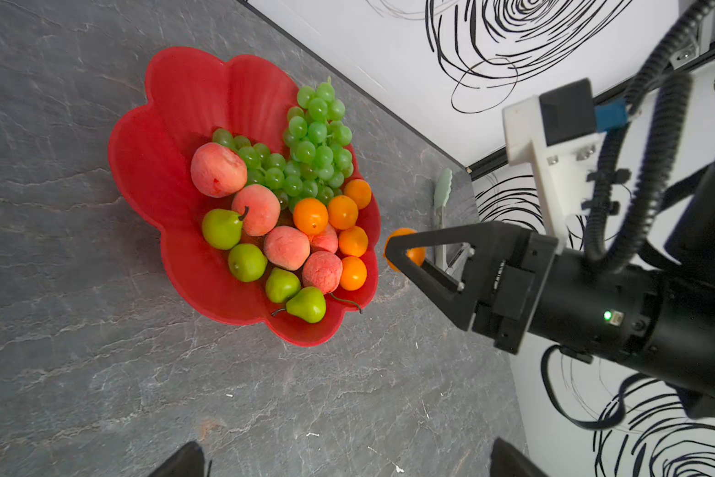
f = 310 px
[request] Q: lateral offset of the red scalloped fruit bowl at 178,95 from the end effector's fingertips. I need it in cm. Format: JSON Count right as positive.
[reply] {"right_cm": -13.2}
